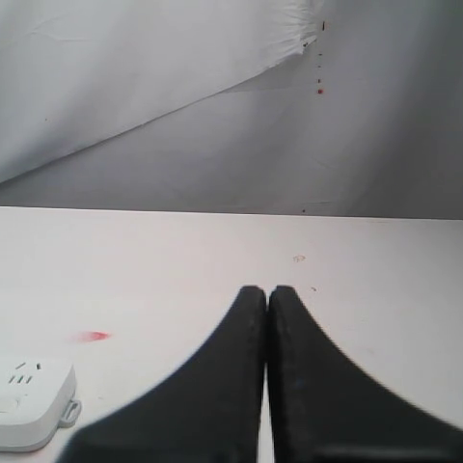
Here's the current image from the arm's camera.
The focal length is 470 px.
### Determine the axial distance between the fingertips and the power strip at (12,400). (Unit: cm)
17.1

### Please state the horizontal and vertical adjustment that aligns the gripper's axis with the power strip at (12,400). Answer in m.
left by 0.175 / down by 0.170

